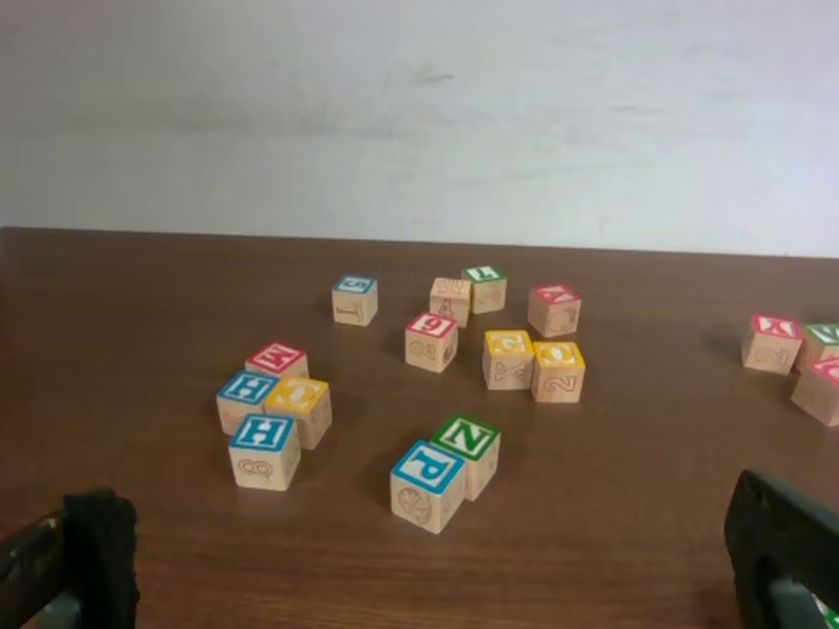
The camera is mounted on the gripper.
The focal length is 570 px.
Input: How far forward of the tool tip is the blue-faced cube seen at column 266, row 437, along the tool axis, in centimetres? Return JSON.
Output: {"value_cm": 17.9}
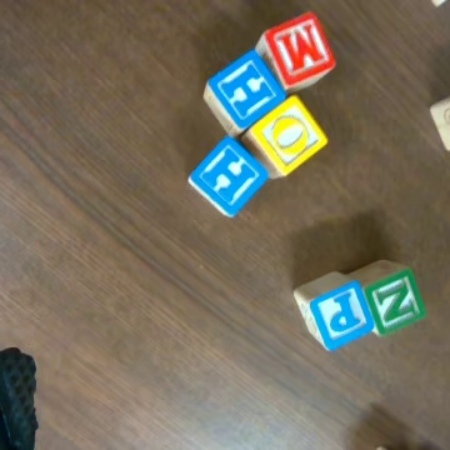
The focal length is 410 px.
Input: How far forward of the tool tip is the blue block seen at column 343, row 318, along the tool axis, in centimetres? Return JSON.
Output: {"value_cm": 10.3}
